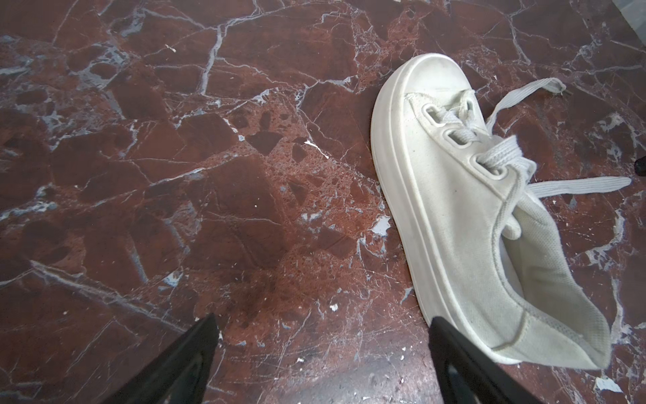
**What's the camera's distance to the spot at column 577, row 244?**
Roughly 24.2 centimetres

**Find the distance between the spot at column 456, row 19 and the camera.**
Roughly 30.9 centimetres

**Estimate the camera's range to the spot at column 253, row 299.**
Roughly 17.4 centimetres

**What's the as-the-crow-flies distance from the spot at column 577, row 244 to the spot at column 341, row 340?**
Roughly 27.3 centimetres

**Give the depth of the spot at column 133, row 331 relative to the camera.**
Roughly 15.6 centimetres

